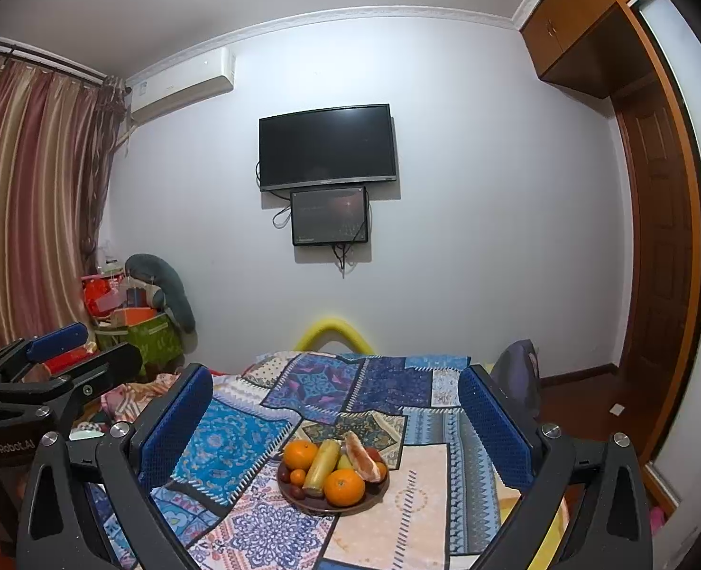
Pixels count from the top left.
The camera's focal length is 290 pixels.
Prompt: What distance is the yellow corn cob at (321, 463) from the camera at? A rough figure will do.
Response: Estimated at 42 centimeters.

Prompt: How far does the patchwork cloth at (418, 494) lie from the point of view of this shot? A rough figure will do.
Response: The patchwork cloth at (418, 494) sits about 39 centimeters away.

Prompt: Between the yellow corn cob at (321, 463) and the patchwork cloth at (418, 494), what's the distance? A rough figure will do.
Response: Estimated: 17 centimeters.

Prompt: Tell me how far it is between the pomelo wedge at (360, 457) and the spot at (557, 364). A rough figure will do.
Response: Around 177 centimeters.

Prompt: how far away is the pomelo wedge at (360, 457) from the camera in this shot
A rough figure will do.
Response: 42 centimeters or so.

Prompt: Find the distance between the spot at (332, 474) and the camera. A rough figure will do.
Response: It's roughly 39 centimeters from the lens.

